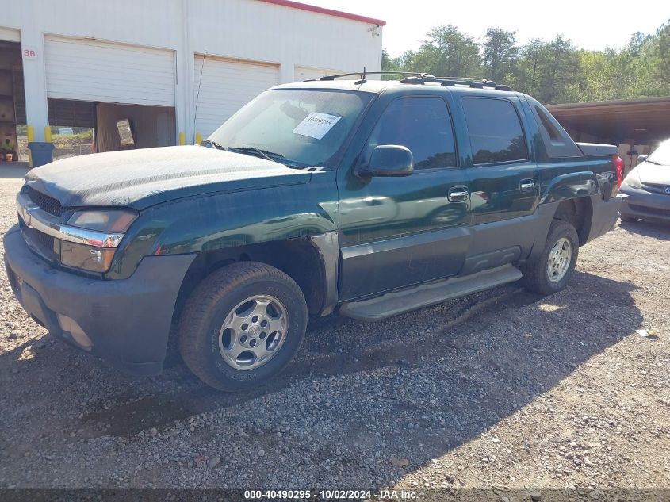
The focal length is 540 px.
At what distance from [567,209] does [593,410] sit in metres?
2.83

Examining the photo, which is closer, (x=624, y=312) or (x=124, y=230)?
(x=124, y=230)

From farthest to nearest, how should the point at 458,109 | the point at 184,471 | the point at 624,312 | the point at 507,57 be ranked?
the point at 507,57 → the point at 624,312 → the point at 458,109 → the point at 184,471

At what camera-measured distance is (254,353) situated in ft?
10.7

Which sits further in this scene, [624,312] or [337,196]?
[624,312]

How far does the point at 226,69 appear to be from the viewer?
18.7 meters

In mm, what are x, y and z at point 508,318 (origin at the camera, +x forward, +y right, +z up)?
(4758, 1538, -597)

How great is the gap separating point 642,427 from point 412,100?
8.60 ft

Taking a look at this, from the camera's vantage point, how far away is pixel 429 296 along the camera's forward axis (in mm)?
4082

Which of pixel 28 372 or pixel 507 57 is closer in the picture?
pixel 28 372

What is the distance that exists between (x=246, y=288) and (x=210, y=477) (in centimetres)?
101

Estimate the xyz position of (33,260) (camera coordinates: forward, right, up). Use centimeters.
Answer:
(309, -173, -5)

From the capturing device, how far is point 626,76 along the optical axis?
2089 inches

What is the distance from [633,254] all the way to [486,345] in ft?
14.9

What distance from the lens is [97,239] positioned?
2691 millimetres

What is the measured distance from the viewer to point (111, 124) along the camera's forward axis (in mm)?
23281

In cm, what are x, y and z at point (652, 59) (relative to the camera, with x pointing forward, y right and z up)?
(4500, 2658, 1601)

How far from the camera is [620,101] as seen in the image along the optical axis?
13.8m

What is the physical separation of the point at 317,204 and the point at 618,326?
10.2 feet

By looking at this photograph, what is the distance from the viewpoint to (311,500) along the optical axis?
2400 mm

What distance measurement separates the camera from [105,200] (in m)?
2.77

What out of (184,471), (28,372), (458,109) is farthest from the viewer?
(458,109)

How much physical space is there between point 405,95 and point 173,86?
51.2ft
